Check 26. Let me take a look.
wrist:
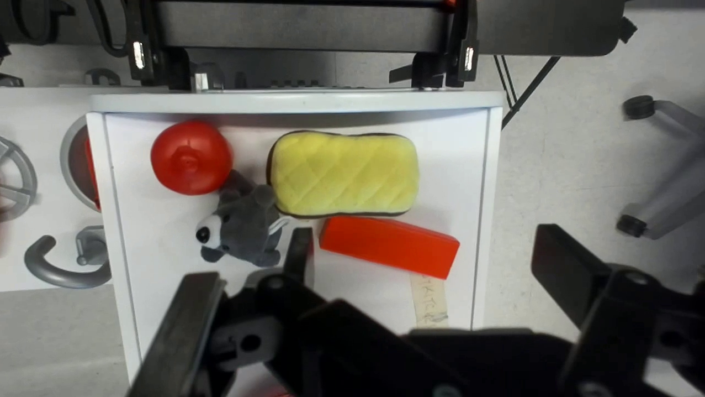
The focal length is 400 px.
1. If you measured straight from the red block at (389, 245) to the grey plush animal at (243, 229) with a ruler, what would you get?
It comes to 0.100 m.
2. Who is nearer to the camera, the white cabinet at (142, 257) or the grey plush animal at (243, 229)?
The grey plush animal sits closer.
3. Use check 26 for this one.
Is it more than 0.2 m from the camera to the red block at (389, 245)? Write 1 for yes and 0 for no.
1
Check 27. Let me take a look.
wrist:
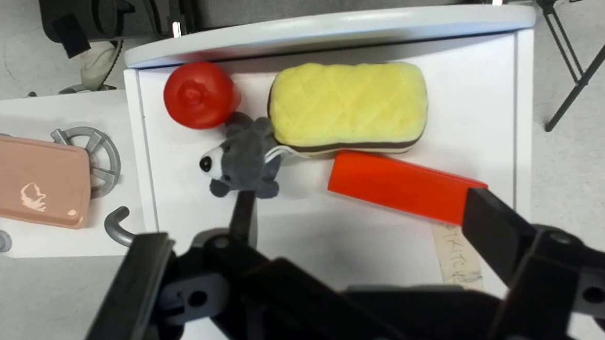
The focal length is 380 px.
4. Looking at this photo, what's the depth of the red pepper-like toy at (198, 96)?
Depth: 0.205 m.
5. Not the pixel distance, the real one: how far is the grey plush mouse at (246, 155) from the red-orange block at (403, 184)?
approx 0.098 m
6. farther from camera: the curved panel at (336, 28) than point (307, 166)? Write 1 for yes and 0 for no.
0
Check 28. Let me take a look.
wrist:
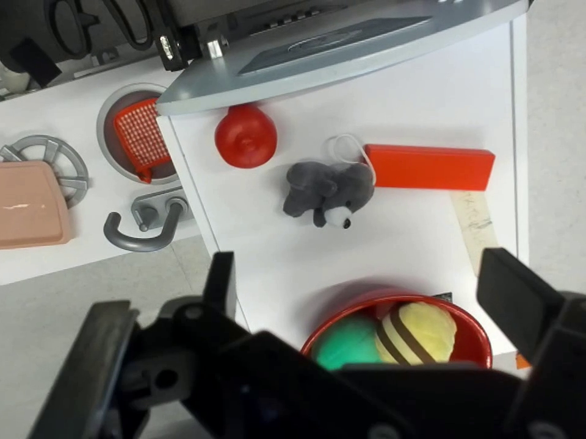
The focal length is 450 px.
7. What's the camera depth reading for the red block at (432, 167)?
Close to 0.329 m.
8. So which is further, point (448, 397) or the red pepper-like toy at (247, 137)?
The red pepper-like toy at (247, 137) is further.
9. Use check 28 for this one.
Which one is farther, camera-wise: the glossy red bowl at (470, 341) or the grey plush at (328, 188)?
My answer is the glossy red bowl.
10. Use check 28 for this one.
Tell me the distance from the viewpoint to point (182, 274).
I'd say 1.318 m.
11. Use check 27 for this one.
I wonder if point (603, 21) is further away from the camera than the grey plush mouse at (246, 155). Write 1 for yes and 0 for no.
1
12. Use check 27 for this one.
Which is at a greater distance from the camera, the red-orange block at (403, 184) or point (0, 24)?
Probably point (0, 24).
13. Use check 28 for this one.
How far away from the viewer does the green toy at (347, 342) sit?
0.352 m or so.
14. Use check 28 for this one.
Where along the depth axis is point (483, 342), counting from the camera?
0.359 m from the camera.
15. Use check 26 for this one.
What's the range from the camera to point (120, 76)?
It's about 0.860 m away.
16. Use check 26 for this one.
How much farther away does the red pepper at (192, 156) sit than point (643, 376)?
0.133 m farther.
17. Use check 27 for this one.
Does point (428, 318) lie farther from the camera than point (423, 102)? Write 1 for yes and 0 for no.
0
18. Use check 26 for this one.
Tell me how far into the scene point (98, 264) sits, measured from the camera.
It's about 0.592 m away.
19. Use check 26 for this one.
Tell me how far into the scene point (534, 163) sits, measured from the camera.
About 1.214 m.
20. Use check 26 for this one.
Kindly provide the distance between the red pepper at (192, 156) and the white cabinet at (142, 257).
Just about 0.097 m.
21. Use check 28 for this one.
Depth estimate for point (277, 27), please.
Its depth is about 0.551 m.
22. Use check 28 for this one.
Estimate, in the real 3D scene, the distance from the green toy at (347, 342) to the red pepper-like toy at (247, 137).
Roughly 0.180 m.
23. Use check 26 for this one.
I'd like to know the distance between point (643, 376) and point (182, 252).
I'd say 0.250 m.
